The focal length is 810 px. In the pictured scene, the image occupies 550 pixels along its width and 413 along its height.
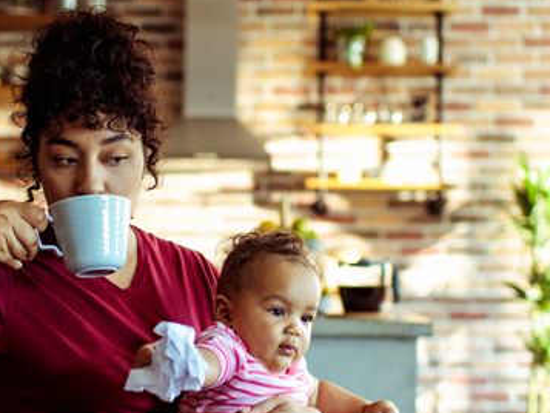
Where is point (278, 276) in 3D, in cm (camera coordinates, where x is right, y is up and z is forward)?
(1, -13, 145)

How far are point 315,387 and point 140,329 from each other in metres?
0.36

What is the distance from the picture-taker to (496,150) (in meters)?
4.73

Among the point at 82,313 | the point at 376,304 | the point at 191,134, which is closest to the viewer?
the point at 82,313

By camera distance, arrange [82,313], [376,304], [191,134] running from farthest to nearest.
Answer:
[191,134] → [376,304] → [82,313]

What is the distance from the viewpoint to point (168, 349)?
1153 mm

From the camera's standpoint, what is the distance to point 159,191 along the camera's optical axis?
4539 mm

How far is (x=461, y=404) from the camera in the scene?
4543 millimetres

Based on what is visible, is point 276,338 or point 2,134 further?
point 2,134

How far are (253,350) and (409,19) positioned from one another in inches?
145

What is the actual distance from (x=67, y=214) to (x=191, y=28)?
3.55m

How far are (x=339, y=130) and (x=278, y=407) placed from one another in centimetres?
333

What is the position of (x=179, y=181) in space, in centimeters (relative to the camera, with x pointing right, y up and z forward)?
(-55, 15, 466)

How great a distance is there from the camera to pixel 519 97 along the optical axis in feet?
15.6

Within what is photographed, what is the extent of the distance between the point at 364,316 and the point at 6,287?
1.80m

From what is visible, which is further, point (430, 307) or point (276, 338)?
point (430, 307)

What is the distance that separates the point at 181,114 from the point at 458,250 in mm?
1752

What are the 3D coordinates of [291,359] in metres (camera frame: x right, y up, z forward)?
(0.03, -0.28, 1.44)

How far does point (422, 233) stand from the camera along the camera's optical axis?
4.68 metres

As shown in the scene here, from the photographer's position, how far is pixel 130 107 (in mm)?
1395

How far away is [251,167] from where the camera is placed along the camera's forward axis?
4726 mm

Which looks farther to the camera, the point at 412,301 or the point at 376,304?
the point at 412,301

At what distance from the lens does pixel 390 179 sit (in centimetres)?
447
